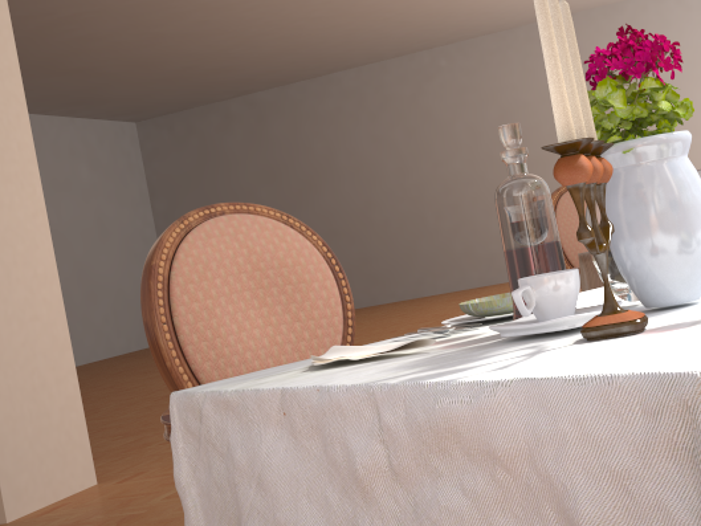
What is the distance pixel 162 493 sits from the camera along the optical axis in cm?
487

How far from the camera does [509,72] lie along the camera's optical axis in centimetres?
1878

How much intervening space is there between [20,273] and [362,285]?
14.8 meters

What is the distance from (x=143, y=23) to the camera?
45.3ft

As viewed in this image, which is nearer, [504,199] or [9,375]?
[504,199]

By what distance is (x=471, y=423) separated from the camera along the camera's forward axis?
92 centimetres

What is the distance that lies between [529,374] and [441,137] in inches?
730

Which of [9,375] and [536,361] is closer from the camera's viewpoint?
[536,361]

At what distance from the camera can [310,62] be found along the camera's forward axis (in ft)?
60.7

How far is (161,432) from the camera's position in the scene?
710cm

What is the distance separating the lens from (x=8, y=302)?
513cm

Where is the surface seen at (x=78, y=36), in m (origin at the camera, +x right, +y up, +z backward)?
(-3.19, 2.67, -13.89)

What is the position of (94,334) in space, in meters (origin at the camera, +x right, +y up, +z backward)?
(-4.10, -1.14, -19.03)

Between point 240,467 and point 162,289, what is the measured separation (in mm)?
715

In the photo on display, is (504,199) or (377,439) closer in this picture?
(377,439)

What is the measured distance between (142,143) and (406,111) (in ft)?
16.5

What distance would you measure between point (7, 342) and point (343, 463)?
4256 millimetres

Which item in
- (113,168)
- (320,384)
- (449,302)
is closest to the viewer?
(320,384)

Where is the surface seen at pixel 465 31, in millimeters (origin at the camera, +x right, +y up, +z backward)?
(1796, 3611, -18183)

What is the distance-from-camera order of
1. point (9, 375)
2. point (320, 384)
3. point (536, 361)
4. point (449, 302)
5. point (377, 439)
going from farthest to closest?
point (449, 302) > point (9, 375) > point (320, 384) > point (377, 439) > point (536, 361)

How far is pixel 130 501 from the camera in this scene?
190 inches

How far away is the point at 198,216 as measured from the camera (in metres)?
2.01

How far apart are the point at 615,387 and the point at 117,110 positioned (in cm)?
1946
